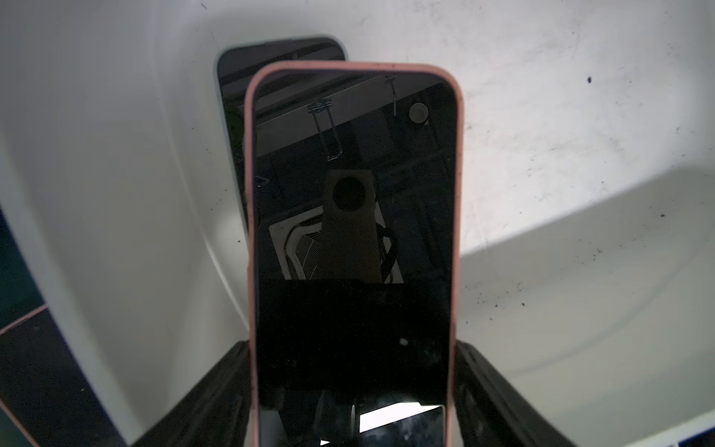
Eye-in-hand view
<question>Is the spot at pixel (187, 79) set back farther from the camera than the spot at pixel (286, 218)? (Y/N)</question>
<answer>Y</answer>
<question>Is the separation between the spot at pixel (264, 200) and the camera under 40 mm? (Y/N)</question>
<answer>N</answer>
<question>Say the depth of the spot at pixel (319, 214).</question>
<answer>approximately 88 mm</answer>
